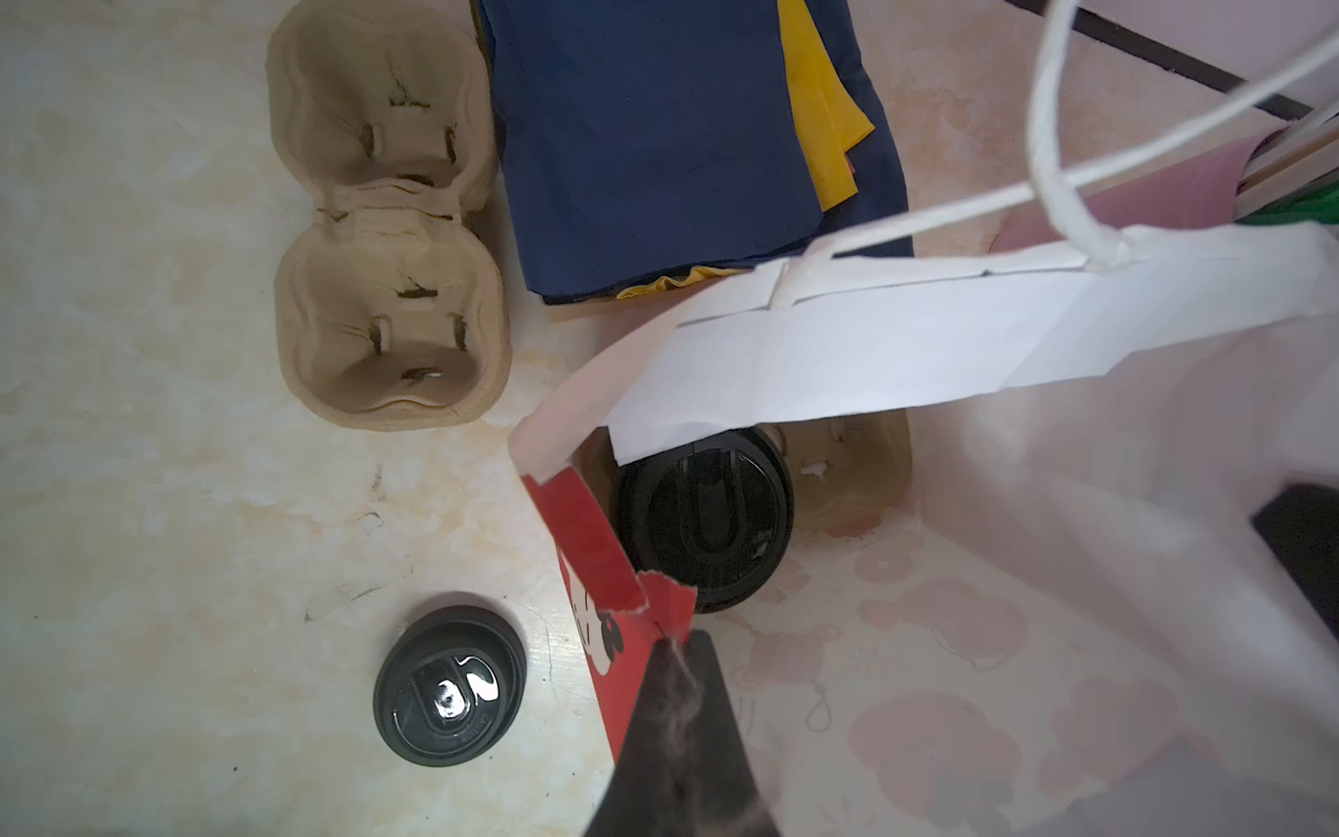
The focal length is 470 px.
Width across the round black sip lid seen at (x=448, y=690), please. Measure in inches. Number only.
=> 3.4
How far is the round black sip lid seen at (x=448, y=690) from where the picture was taken (inches)? Number only.
=> 11.4
